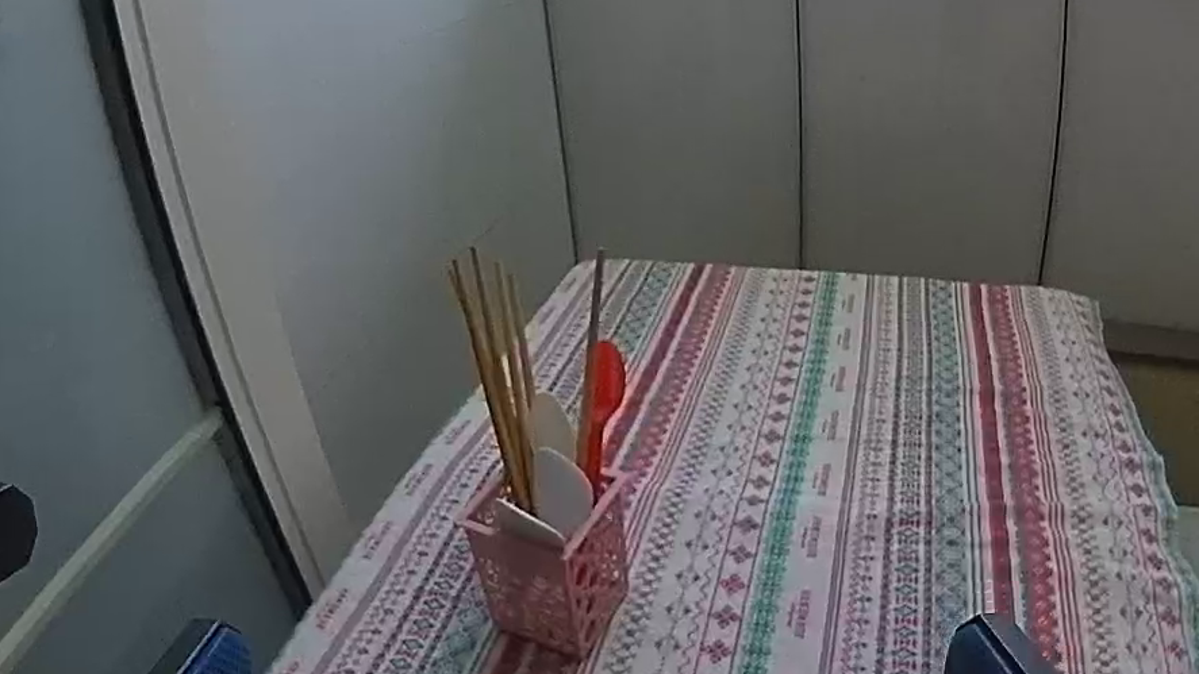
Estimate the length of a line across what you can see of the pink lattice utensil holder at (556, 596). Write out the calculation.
Actual size ~ 9.5 cm
Opposite edges: (476, 566), (626, 566)
Size in pixels = 626 - 476 = 150 px
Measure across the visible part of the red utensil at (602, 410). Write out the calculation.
Actual size ~ 9.0 cm
Opposite edges: (594, 489), (610, 340)
Size in pixels = sqrt((610 - 594)**2 + (489 - 340)**2) = 150 px
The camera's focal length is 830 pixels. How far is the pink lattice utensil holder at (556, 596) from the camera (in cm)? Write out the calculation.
Distance from the camera = focal length * actual size / size in pixels = 830 * 9.5 / 150 = 52.6 cm
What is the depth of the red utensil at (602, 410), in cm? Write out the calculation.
Distance from the camera = focal length * actual size / size in pixels = 830 * 9.0 / 150 = 49.8 cm
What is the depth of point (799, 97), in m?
1.21
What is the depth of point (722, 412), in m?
0.72
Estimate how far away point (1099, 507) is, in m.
0.55
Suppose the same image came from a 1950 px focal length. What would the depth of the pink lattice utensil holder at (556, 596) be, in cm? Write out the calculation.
Distance from the camera = focal length * actual size / size in pixels = 1950 * 9.5 / 150 = 123.5 cm
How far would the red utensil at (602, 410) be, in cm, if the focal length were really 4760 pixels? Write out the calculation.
Distance from the camera = focal length * actual size / size in pixels = 4760 * 9.0 / 150 = 285.6 cm
